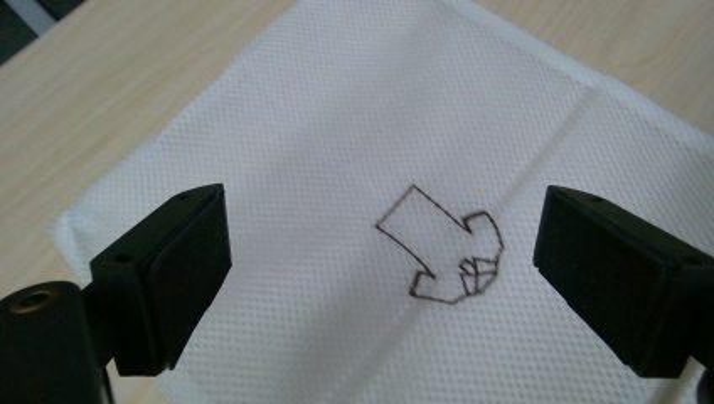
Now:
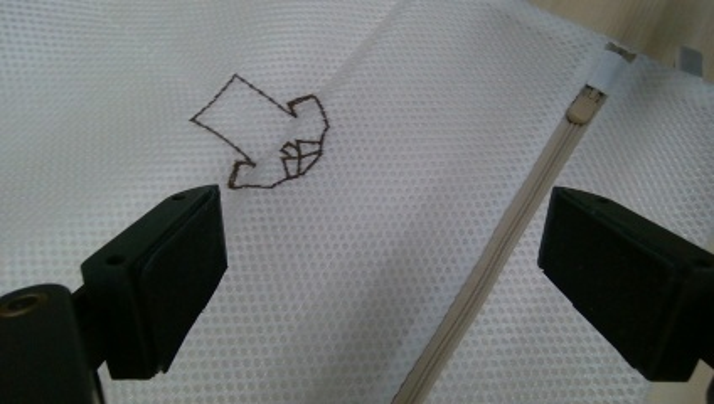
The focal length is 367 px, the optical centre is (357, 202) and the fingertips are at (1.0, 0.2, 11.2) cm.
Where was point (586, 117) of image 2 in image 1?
out of view
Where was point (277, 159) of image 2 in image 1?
[456, 274]
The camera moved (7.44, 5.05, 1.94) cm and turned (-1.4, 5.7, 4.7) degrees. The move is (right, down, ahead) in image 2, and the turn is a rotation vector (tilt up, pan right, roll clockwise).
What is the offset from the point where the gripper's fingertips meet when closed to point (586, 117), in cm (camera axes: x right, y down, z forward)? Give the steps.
In image 1: out of view, so can't triangulate
Estimated depth ≈ 19.0 cm
Right of the camera ≈ 12.0 cm
Down from the camera ≈ -4.5 cm
Offset = (right, down, depth) − fingertips = (12.0, -4.5, 19.0) − (1.0, 0.2, 11.2) = (11.0, -4.7, 7.8) cm
If I closed now, would that point be between the fingertips? no
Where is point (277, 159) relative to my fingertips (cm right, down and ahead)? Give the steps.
In image 1: (456, 274)
Lens distortion: small
With the camera's turn undone = (456, 274) rotated by (1.4, -5.7, -4.7) degrees = (422, 257)
Disparity in x = 422 − 277 = 145 px
Pixels from centre = 422 − 357 = 65 px
Depth = (focal length × move right − pixels from centre × move ahead) / disparity = (367 × 7.44 − 65 × 1.94) / 145 = (2730.48 − 126.1) / 145 = 2604.38 / 145 = 18.0 cm
Right of the camera = (x − centre x) × depth / focal length = (277 − 357) × 18.0 / 367 = -3.9 cm
Down from the camera = (y − centre y) × depth / focal length = (159 − 202) × 18.0 / 367 = -2.1 cm
Offset = (right, down, depth) − fingertips = (-3.9, -2.1, 18.0) − (1.0, 0.2, 11.2) = (-4.9, -2.3, 6.8) cm
If I closed now, would that point be between the fingertips? no
